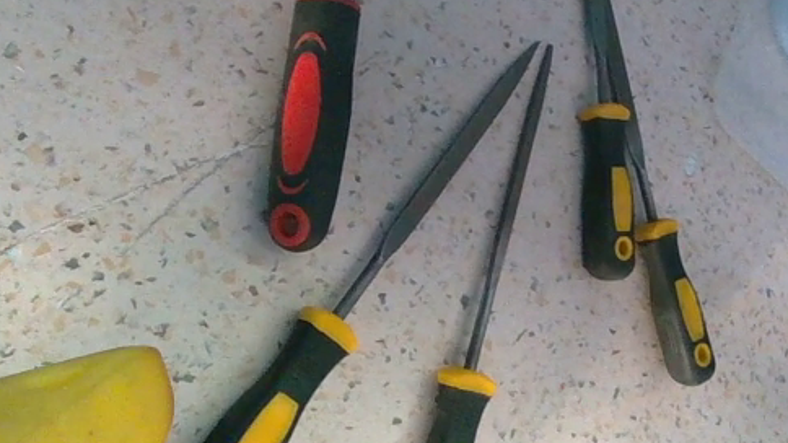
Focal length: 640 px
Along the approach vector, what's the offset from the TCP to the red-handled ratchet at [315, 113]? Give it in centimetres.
7.9 centimetres
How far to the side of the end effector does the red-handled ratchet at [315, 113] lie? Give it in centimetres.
left 4.3 centimetres
